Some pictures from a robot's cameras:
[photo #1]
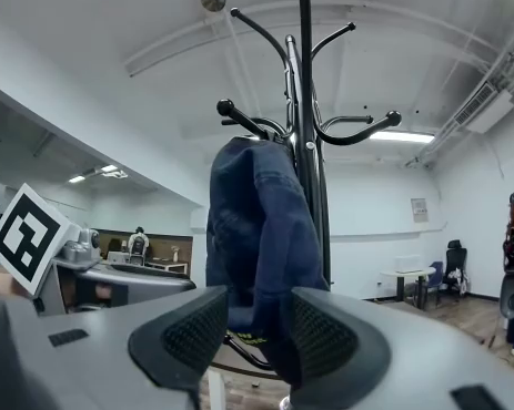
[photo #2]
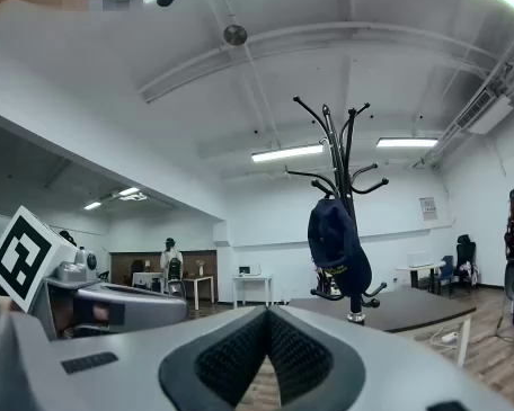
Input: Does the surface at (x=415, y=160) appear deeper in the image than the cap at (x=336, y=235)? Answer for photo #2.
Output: Yes.
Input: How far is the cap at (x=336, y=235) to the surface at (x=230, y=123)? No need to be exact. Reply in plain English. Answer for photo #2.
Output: I'd say 298 centimetres.
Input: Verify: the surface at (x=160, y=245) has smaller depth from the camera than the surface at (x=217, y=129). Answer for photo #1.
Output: No.
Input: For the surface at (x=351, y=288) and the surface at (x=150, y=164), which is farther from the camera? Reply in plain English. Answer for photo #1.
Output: The surface at (x=351, y=288) is further.
